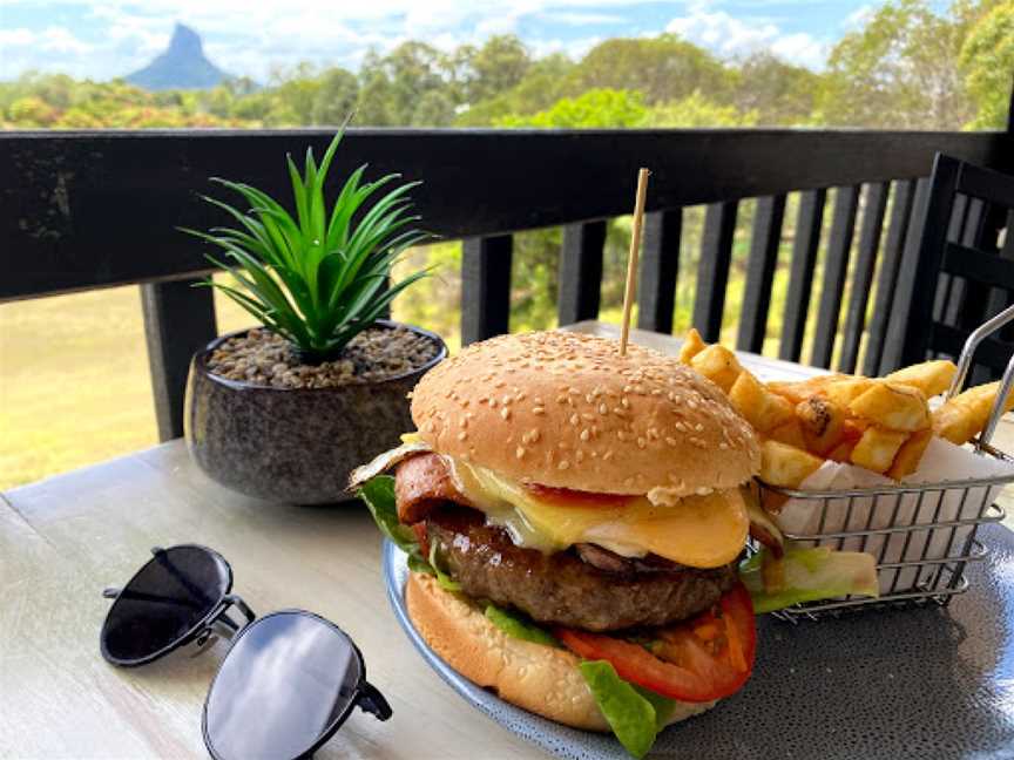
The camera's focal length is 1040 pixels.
For this image, determine the depth of the sesame seed bun near (583,415).

338 mm

What's the z-distance of the bottom bun near (508,659) from the camera?

331 mm

How long would a straight line from the speckled ceramic pot near (293,429) to the melted cheese slice near (612,521) be?

152 mm

What's the camera's distance to the beef patty near (570,577)?

340 mm

Distance from camera: which is greater, the tomato slice near (684,653) or point (331,558)?

Point (331,558)

Can you tell how far the melted cheese slice near (612,521) is from the camera?

343 mm

Measure the bottom bun near (508,659) to point (60,238), straight line.

326 mm

what depth is the speckled ceramic pot near (293,429) at

428 mm

